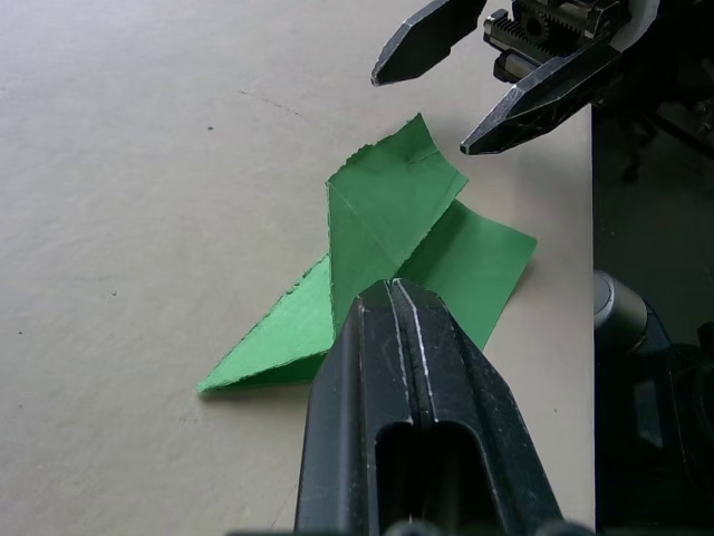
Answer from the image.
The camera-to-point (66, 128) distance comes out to 168 mm.
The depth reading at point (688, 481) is 259 mm.
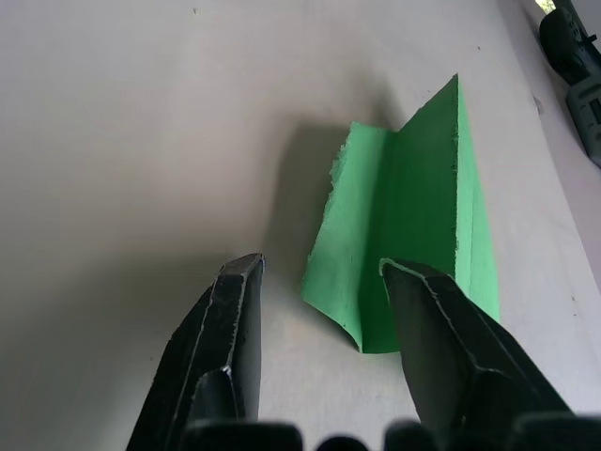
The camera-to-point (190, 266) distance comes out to 104 mm.
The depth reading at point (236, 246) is 115 mm.
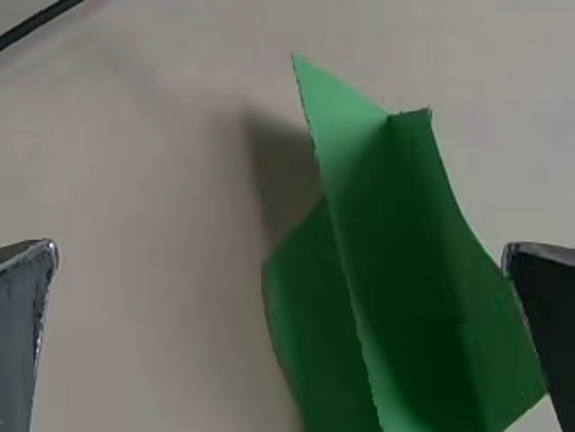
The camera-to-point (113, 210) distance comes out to 236 mm.
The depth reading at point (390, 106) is 261 mm.
